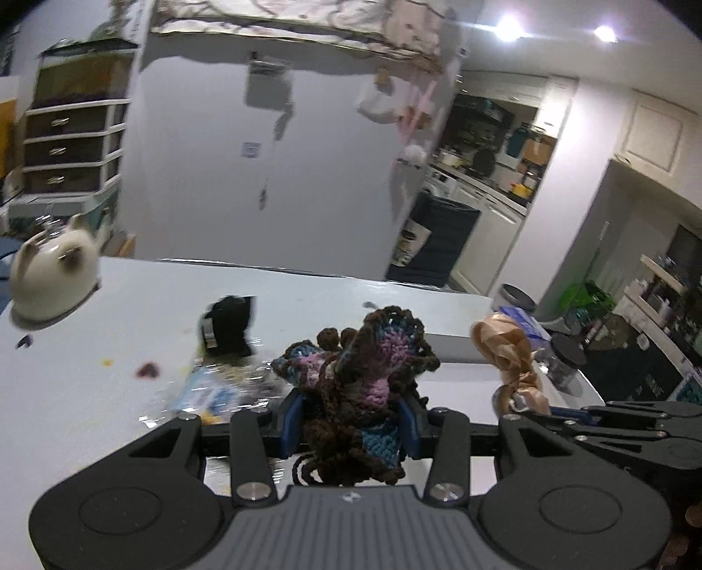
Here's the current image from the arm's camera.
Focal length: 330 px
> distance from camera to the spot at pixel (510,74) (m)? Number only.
1.879
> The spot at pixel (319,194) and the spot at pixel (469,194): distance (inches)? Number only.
69.4
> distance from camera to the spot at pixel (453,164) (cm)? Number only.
270.4
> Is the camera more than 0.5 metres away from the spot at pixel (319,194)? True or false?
True
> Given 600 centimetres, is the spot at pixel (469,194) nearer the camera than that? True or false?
True
